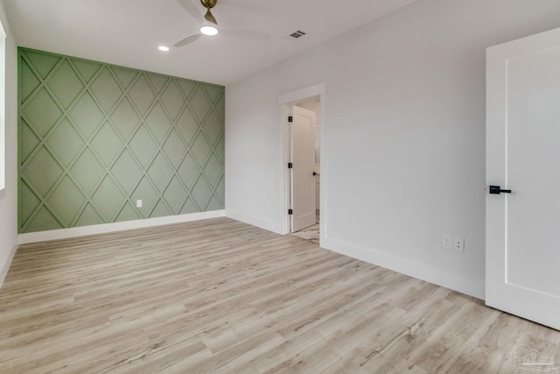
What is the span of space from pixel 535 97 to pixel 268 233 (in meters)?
3.44

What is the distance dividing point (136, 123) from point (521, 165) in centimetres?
496

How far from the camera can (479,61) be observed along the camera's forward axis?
2217mm

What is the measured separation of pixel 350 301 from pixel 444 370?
81 cm

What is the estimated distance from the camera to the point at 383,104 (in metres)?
2.89

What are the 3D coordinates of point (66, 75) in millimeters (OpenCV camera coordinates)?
(-3110, -1615, 3992)

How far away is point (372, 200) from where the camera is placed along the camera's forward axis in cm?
304

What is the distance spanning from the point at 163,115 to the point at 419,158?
4.18 m

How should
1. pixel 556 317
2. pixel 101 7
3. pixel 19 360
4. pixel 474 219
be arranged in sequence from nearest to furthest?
1. pixel 19 360
2. pixel 556 317
3. pixel 474 219
4. pixel 101 7

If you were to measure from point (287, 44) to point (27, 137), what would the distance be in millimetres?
3748

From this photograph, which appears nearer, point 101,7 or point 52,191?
point 101,7

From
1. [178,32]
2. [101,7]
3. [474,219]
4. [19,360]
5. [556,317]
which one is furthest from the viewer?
[178,32]

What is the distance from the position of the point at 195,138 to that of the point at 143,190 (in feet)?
4.40

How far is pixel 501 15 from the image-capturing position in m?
2.11

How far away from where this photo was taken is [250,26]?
309cm

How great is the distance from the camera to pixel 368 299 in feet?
7.30

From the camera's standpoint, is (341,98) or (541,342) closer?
(541,342)

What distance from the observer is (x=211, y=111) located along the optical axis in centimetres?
543

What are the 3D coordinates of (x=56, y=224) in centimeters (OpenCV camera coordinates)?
(-326, 55, 401)

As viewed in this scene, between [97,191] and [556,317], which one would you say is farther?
[97,191]

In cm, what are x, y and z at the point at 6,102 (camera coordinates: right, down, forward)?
(-275, -85, 276)

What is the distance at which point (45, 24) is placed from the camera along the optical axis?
3.02 m

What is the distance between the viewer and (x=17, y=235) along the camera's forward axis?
364cm
